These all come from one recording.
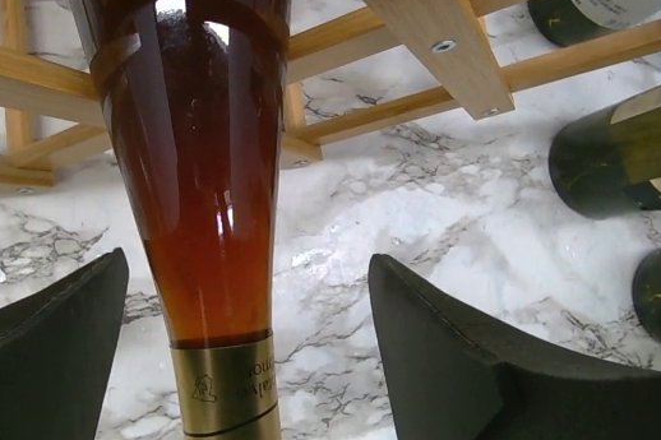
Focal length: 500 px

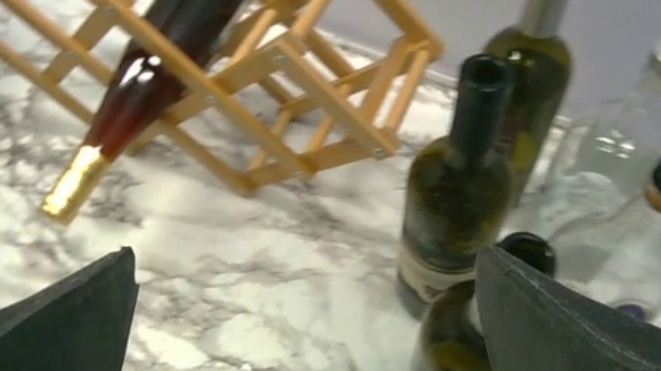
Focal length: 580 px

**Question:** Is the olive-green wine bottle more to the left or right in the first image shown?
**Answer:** right

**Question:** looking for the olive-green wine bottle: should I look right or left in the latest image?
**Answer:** right

